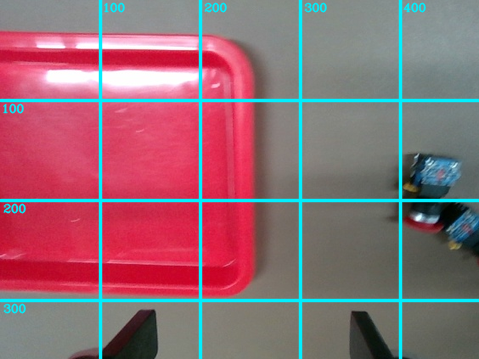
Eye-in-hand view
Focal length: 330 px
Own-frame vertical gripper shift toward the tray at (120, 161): Up.
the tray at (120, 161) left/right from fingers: Left: 15 centimeters.
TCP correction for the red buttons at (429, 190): Right: 16 centimeters, then up: 6 centimeters.
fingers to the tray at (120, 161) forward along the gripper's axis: 19 centimeters.
